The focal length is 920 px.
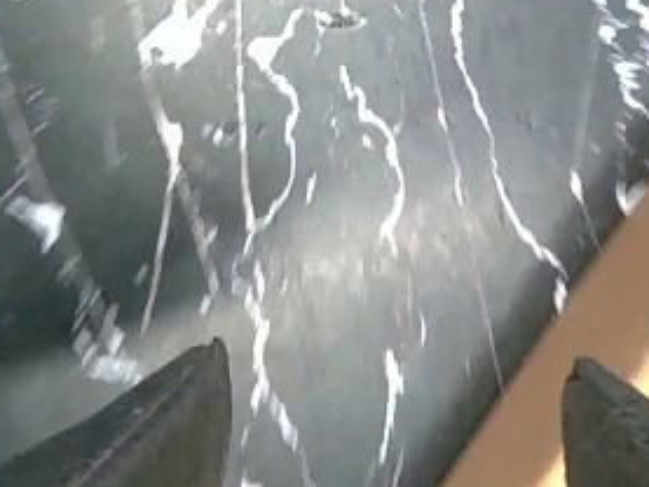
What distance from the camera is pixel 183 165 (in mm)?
200

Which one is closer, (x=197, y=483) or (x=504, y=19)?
(x=197, y=483)

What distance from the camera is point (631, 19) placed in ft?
0.741

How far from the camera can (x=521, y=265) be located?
0.231 m

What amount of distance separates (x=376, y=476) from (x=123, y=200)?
94 millimetres

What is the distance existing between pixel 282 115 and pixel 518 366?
0.300ft

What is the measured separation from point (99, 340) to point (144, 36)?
6.5cm

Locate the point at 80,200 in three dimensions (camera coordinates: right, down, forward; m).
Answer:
(-0.050, -0.009, 0.195)

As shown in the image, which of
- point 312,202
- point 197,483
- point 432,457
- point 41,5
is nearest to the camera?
point 197,483

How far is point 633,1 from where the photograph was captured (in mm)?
225

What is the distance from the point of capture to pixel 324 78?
0.205 metres

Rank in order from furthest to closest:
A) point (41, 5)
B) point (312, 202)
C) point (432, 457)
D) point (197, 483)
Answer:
point (432, 457)
point (312, 202)
point (41, 5)
point (197, 483)

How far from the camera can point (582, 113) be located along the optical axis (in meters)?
0.227

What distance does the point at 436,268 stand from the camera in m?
0.224

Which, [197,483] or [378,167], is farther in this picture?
[378,167]

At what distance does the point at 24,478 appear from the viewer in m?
0.093

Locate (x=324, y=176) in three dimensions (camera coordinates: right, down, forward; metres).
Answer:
(0.000, -0.015, 0.211)

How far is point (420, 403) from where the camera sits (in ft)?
0.758

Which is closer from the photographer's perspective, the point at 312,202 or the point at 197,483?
the point at 197,483

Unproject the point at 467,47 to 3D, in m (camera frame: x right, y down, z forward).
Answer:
(0.034, -0.046, 0.214)

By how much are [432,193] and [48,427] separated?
0.101 metres

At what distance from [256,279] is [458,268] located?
0.167 ft
